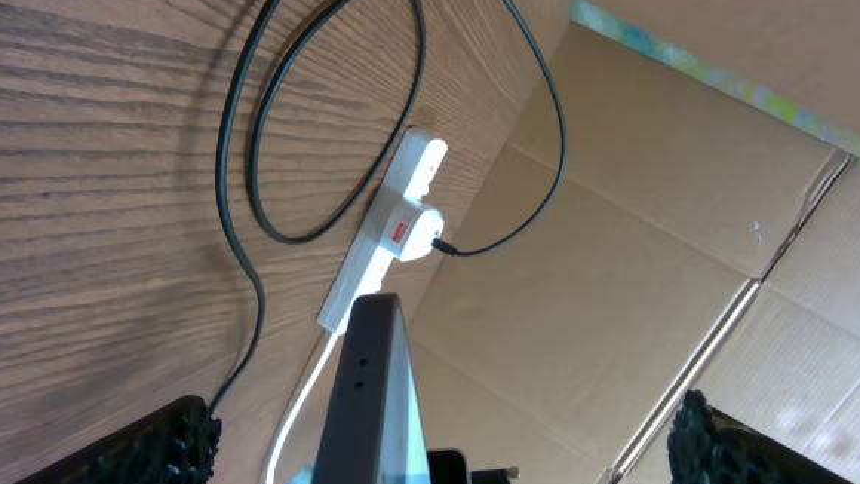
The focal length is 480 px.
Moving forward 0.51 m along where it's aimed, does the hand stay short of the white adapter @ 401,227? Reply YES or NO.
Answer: NO.
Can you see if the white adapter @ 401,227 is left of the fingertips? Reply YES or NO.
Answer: YES.
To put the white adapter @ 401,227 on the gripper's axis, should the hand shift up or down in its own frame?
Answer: Down.
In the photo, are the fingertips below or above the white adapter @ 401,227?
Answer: Below.
